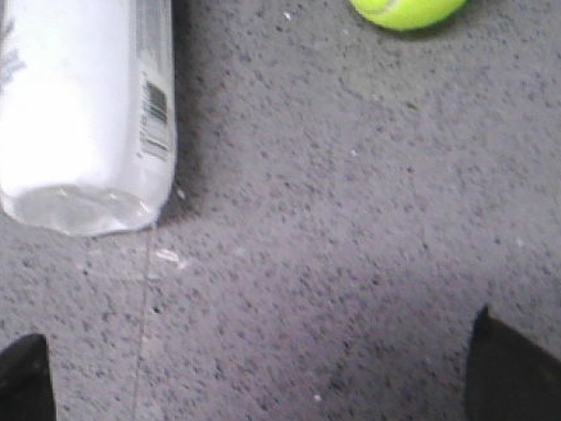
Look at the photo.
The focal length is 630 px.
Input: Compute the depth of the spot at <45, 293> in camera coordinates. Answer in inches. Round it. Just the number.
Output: 11
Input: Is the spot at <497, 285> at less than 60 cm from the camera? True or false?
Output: true
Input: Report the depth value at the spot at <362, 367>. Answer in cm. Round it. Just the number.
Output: 26
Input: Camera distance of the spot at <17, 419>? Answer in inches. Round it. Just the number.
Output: 4
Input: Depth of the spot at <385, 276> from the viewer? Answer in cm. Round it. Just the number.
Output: 28
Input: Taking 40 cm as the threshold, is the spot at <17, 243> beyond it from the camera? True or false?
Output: false
